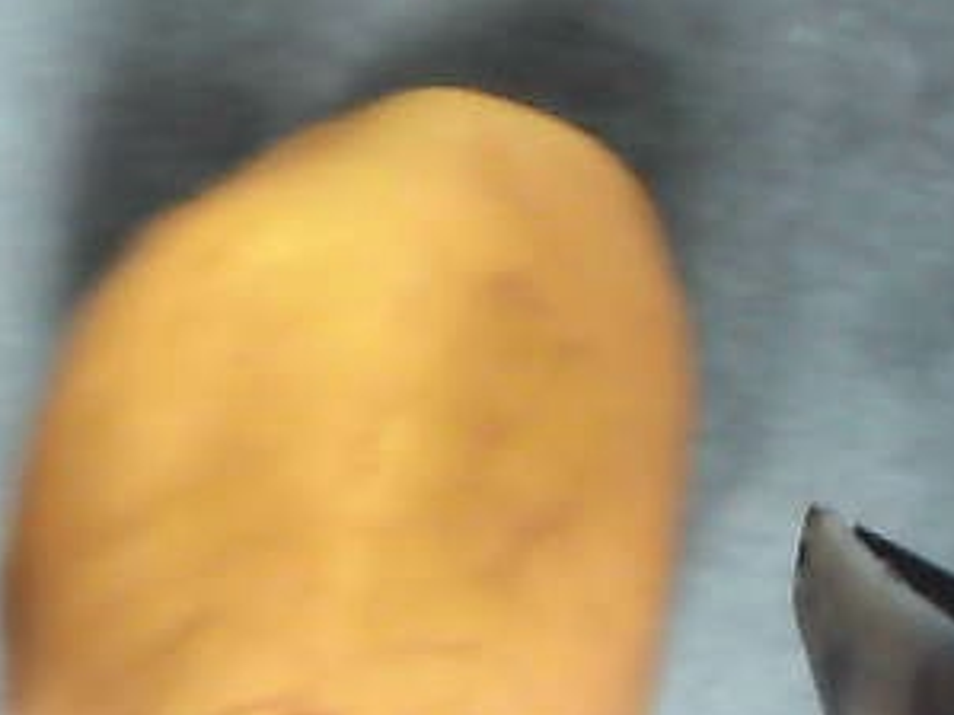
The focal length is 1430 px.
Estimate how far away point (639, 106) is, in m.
0.159
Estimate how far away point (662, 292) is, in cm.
12.7
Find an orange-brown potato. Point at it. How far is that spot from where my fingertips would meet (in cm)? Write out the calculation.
Where the fingertips would meet: pixel (301, 544), depth ~ 13.4 cm
Orange-brown potato: pixel (352, 502), depth ~ 10.7 cm
Ahead = object depth - fingertip depth = 10.7 - 13.4 = -2.7 cm
Right of the fingertips ~ 0.4 cm
Down from the fingertips ~ -0.8 cm
Straight-line distance = sqrt(ahead**2 + right**2 + down**2) = sqrt((-2.7)**2 + 0.4**2 + (-0.8)**2) = 2.8 cm
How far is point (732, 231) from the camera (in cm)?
15.9
